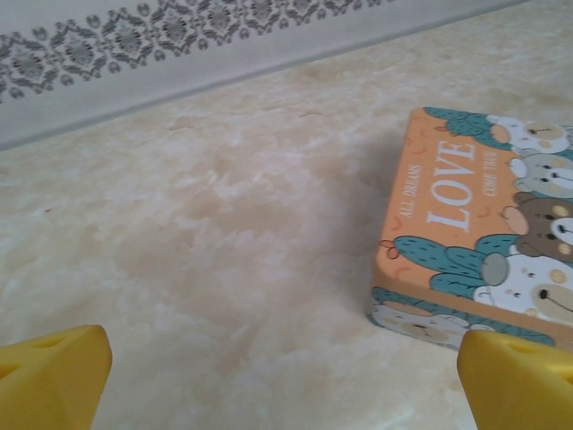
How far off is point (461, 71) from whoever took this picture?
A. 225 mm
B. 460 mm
B.
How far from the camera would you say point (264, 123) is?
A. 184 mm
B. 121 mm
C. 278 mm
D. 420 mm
D.
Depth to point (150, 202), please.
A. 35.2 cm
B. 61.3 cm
A.
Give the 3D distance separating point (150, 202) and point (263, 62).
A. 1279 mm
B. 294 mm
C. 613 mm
B.
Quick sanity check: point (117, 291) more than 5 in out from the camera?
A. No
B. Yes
B.
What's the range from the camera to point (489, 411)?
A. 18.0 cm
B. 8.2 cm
B.
